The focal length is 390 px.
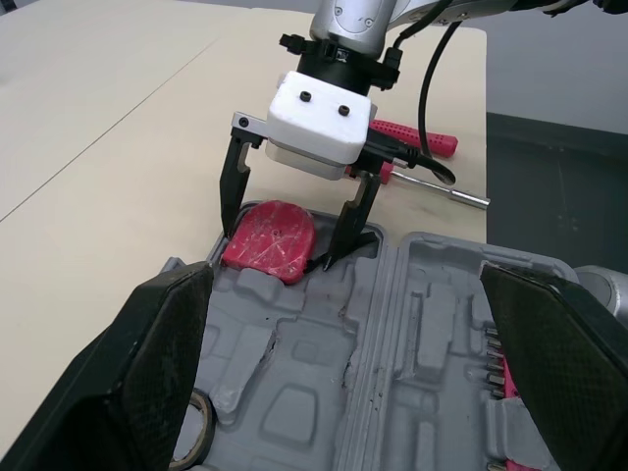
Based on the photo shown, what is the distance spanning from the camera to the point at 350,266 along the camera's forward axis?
27.7cm

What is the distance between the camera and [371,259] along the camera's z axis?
273 millimetres

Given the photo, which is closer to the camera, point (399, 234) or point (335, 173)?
point (335, 173)

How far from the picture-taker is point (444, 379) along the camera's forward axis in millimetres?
220

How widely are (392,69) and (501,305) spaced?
0.188 m

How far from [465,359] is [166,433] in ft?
0.656

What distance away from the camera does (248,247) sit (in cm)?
27.7

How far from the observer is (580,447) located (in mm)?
65

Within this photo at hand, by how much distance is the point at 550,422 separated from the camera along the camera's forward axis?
0.072m

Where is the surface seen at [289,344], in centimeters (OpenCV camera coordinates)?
(-1.5, 6.7, 23.9)

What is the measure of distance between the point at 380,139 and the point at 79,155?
32.4 centimetres

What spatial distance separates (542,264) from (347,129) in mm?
174

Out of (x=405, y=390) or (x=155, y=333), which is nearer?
(x=155, y=333)

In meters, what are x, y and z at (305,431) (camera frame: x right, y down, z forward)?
(-0.005, 0.104, 0.205)

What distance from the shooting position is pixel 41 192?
0.353 m

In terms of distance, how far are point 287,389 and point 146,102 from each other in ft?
1.281

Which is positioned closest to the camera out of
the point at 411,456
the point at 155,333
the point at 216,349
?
the point at 155,333

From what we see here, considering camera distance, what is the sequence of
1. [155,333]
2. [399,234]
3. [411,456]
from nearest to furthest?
[155,333] → [411,456] → [399,234]

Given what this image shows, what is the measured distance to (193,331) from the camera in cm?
8.3

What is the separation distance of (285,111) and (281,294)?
0.416 ft

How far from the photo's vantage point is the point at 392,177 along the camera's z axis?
0.354 m

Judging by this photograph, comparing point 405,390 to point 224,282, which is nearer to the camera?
point 405,390

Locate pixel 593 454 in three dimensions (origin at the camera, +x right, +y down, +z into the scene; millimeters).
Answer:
(45, 36, 62)
